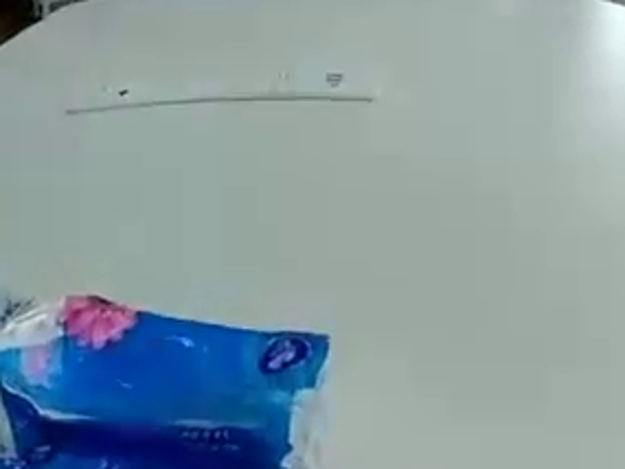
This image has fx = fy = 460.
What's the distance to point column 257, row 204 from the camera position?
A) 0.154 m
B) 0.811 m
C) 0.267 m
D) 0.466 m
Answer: C)
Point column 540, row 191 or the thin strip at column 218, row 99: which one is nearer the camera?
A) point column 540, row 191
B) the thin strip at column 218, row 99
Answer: A)
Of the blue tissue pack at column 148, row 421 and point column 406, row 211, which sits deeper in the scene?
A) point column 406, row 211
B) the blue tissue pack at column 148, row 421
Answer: A)
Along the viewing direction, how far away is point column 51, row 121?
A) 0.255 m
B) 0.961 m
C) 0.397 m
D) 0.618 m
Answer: C)
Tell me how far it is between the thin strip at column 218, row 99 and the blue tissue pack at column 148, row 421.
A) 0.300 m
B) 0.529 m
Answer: A)
